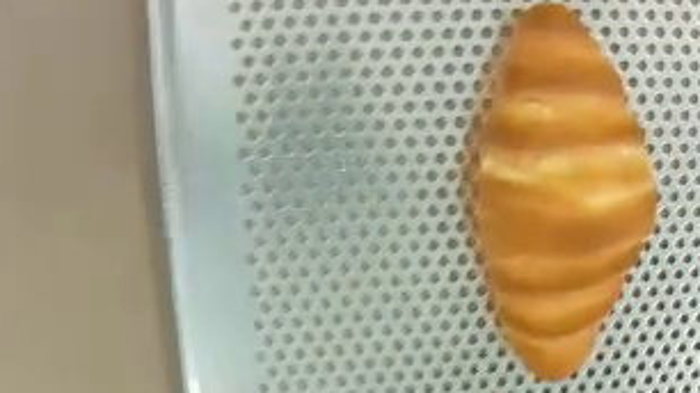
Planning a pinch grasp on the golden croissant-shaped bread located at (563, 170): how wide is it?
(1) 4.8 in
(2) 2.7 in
(2) 2.7 in
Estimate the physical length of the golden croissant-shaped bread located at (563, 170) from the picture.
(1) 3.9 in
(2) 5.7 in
(2) 5.7 in
